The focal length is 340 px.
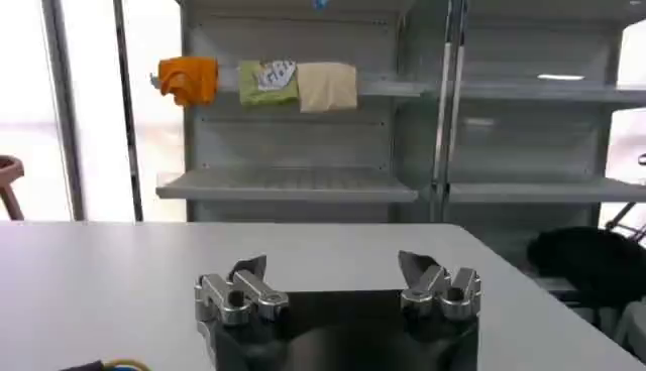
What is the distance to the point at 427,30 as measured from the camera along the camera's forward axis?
112.9cm

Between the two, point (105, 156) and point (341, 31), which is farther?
point (105, 156)

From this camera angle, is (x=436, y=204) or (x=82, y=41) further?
(x=82, y=41)

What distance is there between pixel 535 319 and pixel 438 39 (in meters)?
0.91

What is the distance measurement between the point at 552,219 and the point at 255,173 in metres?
1.39

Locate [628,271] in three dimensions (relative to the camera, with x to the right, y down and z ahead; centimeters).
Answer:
(98.0, 25.9, 107.7)

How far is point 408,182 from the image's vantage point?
134.2cm

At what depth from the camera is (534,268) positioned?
54.75 inches

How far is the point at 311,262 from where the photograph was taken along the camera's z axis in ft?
1.54

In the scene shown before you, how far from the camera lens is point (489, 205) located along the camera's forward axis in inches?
59.79

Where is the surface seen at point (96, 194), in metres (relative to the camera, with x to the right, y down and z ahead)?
(-1.218, 0.011, 1.750)

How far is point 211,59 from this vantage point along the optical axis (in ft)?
3.53

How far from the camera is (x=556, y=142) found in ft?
5.02

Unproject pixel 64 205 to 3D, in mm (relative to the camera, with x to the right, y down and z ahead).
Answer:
(-1410, 70, 1773)

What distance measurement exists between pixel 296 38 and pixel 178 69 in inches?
22.75

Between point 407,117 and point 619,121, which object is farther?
point 619,121

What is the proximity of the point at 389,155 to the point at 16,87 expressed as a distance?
185.8cm

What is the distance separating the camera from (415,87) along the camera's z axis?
1.12 meters

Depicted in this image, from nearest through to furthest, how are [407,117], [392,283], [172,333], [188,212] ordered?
[172,333] → [392,283] → [407,117] → [188,212]

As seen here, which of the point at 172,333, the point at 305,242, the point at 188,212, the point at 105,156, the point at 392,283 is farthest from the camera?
the point at 105,156

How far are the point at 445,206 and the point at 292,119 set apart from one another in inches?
29.90

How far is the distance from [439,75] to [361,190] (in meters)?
0.44

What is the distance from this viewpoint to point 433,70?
3.498 ft
